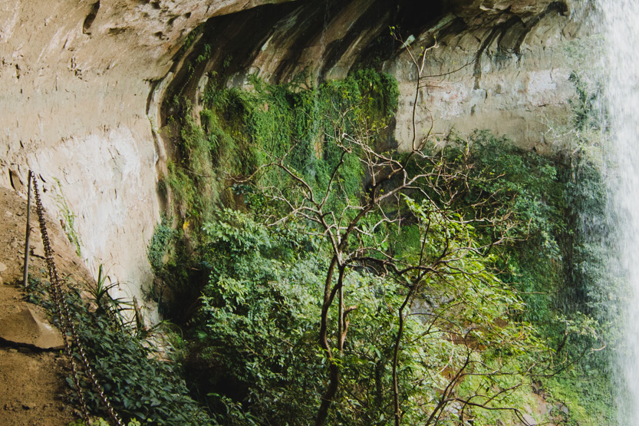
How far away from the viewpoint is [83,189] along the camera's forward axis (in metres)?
7.98

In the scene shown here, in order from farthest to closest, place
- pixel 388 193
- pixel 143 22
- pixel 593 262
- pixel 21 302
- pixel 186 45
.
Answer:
pixel 593 262 > pixel 186 45 > pixel 143 22 > pixel 388 193 > pixel 21 302

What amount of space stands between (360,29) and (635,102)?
5.57m

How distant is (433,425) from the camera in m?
6.36

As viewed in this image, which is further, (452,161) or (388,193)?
(452,161)

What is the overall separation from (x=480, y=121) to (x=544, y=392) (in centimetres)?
573

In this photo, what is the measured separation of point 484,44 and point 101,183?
29.5 feet

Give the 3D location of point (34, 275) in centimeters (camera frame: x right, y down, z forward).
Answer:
(-206, 43, 522)

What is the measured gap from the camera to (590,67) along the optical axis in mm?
14250

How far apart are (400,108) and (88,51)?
789cm

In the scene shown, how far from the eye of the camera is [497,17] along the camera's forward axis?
13.2 m

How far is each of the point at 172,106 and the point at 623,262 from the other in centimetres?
850

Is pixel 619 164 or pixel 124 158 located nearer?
pixel 124 158

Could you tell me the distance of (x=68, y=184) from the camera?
7.69 metres

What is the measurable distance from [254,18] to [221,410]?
5988 millimetres

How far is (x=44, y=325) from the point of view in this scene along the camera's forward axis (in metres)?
4.59

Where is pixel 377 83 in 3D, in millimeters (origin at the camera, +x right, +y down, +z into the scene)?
(1152, -2636, 13915)

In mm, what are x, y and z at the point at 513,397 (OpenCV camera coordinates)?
(2099, 1955, 7873)

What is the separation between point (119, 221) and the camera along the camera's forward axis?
28.6 feet

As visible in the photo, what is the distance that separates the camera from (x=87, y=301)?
5.50m

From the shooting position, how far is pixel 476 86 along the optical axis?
1488 cm

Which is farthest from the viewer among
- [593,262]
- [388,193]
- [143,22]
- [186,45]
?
[593,262]

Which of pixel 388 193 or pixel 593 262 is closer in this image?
pixel 388 193
